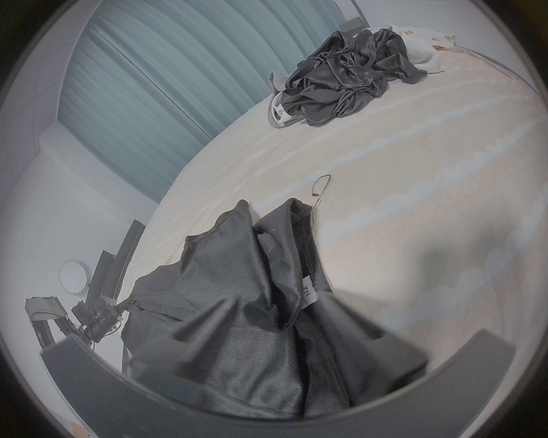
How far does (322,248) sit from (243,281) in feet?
0.277

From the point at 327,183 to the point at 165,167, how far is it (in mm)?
2268

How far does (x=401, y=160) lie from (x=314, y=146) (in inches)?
4.82

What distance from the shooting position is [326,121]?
0.734 feet

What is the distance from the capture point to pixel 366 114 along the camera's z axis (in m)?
0.175

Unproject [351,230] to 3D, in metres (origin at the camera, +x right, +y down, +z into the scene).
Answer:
(0.063, 0.009, 0.112)

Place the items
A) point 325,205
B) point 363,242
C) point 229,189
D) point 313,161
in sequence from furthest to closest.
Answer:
point 229,189 > point 313,161 > point 325,205 > point 363,242

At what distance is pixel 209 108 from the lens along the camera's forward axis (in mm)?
1175

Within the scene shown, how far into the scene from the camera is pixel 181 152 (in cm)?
153.3

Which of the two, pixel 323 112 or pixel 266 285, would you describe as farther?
pixel 323 112

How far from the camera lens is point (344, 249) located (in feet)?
0.353

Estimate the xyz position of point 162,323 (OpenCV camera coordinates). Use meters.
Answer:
(-0.207, 0.194, 0.198)

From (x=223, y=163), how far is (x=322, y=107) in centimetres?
32.8

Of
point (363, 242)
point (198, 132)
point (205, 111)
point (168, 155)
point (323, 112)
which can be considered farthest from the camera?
point (168, 155)

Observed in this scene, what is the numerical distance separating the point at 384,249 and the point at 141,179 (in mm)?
2788

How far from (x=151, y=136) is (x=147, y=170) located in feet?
1.939

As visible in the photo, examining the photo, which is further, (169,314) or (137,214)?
(137,214)

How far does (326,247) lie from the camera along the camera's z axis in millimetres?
117

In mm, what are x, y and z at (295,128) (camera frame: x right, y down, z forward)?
(45, -185, 272)

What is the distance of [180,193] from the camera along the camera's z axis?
64.9cm

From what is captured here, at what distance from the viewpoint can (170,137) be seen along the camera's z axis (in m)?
1.357

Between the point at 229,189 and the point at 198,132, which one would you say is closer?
the point at 229,189

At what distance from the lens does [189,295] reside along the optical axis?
0.180 m
